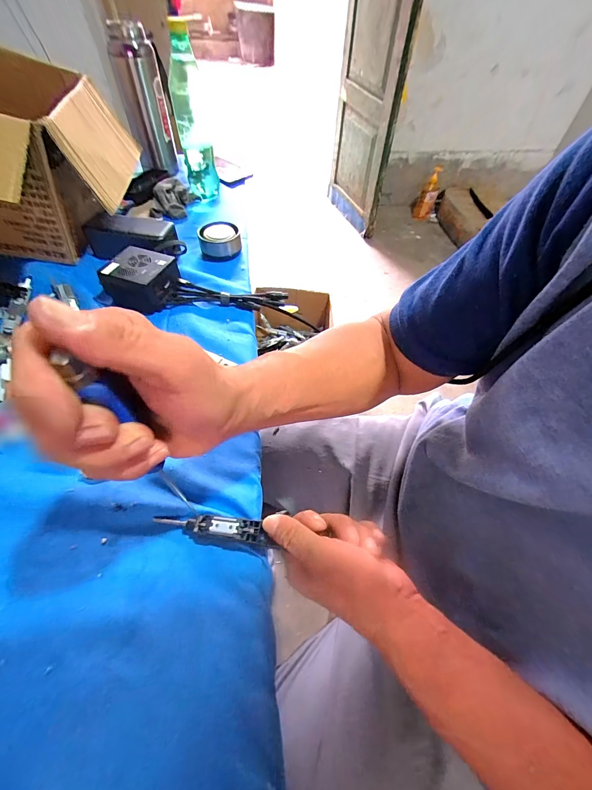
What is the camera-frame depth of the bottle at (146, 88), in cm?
63.5
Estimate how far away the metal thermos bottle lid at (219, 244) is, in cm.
53.1
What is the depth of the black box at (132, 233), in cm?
49.9
